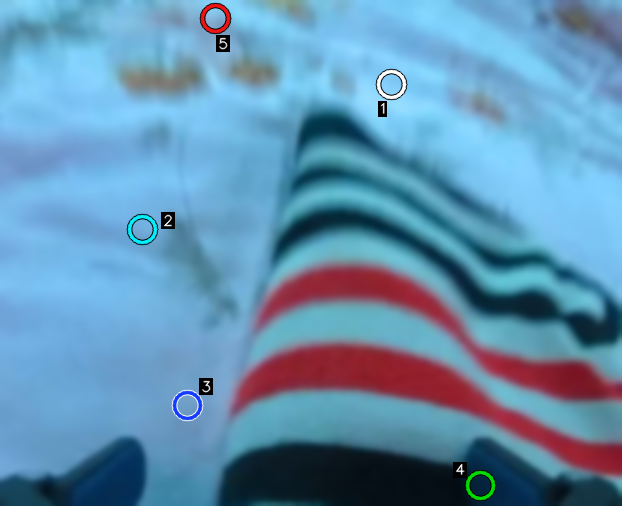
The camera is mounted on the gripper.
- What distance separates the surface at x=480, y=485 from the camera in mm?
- Roughly 128 mm from the viewpoint.
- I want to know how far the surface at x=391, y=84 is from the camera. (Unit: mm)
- 431 mm from the camera.
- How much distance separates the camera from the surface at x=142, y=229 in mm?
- Maybe 252 mm.
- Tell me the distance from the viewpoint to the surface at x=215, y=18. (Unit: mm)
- Maybe 418 mm.
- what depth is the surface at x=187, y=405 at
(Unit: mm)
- I'd say 201 mm.
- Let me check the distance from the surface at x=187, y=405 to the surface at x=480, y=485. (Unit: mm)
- Straight line: 114 mm.
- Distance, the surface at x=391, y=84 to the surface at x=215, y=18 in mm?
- Around 147 mm, point to point.
